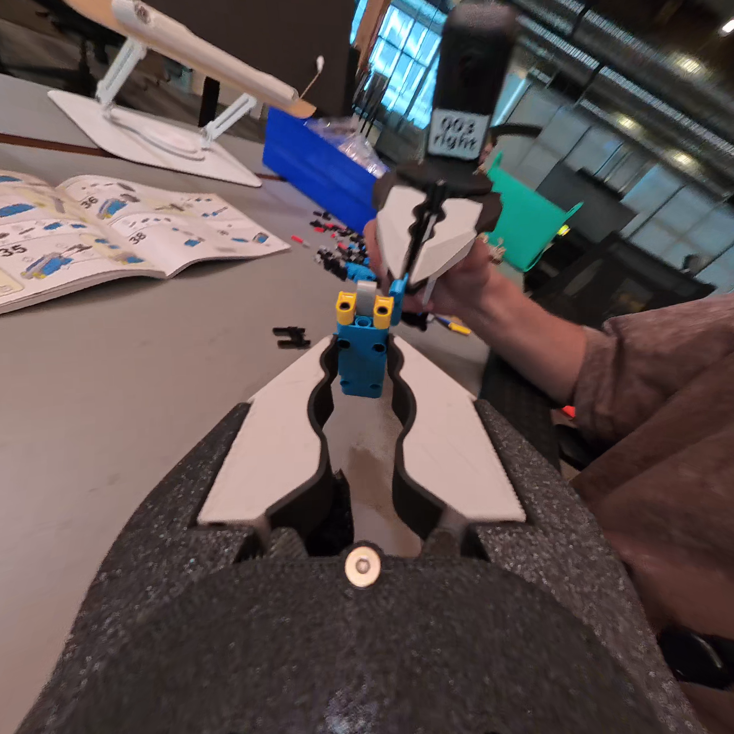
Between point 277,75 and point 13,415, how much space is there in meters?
0.494

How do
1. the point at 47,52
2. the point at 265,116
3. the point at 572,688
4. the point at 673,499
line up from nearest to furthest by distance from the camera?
the point at 572,688 < the point at 673,499 < the point at 47,52 < the point at 265,116

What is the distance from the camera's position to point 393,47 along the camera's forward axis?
4.983 metres

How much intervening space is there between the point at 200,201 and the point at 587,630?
18.52 inches

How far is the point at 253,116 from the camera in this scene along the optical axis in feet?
12.210

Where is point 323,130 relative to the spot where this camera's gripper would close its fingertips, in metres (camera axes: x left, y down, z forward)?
(0.088, -0.461, 0.465)

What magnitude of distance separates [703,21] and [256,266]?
5.650 metres

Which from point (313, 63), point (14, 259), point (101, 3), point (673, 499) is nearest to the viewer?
point (14, 259)

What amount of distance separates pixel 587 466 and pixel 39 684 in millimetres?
466

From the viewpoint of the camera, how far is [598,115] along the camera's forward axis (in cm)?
495.6

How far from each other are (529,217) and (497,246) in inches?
6.25

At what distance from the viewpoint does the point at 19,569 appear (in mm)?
112

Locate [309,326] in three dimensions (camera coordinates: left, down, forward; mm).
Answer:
(57, -40, 307)

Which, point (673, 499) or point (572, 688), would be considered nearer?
point (572, 688)

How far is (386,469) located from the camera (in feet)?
0.746

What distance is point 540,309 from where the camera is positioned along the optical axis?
0.354 meters

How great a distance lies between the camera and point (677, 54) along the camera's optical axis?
332.0cm

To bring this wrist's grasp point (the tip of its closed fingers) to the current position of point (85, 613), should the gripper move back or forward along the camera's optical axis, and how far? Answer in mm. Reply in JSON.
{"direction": "back", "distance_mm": 103}

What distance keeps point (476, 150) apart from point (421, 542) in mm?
284

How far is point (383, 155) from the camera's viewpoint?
16.169 feet

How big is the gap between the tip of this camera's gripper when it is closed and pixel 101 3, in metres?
0.400

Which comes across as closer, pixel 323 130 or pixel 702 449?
pixel 702 449

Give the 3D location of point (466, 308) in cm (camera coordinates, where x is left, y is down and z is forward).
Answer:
(-10.8, -6.4, 33.3)

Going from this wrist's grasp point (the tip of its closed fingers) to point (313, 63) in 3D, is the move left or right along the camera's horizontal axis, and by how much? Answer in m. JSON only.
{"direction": "left", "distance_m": 0.078}

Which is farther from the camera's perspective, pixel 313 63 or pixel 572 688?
pixel 313 63

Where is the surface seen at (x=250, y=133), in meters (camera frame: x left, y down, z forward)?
(1.160, -2.330, 3.069)

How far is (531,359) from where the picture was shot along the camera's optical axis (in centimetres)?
36.5
